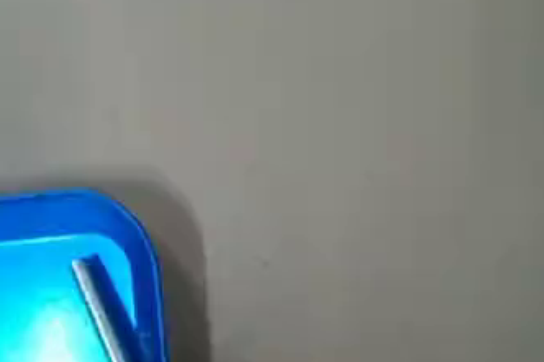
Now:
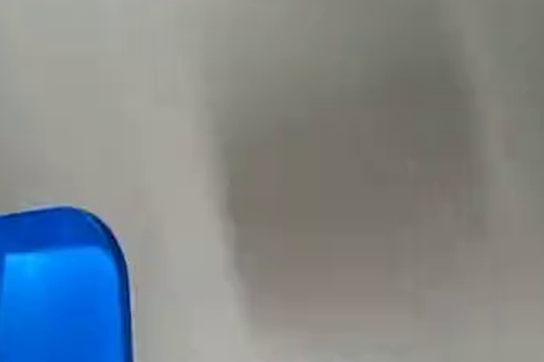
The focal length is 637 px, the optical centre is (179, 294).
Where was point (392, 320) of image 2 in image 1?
[394, 83]
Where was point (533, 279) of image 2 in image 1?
out of view
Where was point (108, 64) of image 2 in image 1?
out of view
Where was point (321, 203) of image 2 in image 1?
out of view
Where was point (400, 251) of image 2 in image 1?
out of view
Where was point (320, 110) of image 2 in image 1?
out of view
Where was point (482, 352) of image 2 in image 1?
[542, 164]
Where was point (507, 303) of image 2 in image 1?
out of view
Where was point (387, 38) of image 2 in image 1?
out of view
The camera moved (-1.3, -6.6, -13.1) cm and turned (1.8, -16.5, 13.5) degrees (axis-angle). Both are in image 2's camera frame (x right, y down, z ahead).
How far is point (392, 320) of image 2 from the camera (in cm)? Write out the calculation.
Match in image 1: (394, 83)
Lens distortion: small
Without the rotation = (394, 83) rotated by (-1.8, 16.5, -13.5) degrees = (556, 4)
Disparity in y = 4 − 320 = -316 px
Pixels from centre = 4 − 294 = -290 px
Depth = (focal length × move down − pixels from centre × move ahead) / disparity = (637 × (-6.6) − (-290) × (-13.1)) / (-316) = (-4204.2 − 3799) / (-316) = -8003.2 / (-316) = 25.3 cm
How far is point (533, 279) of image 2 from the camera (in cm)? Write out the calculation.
Match in image 1: out of view, so can't triangulate
Estimated depth ≈ 22.3 cm
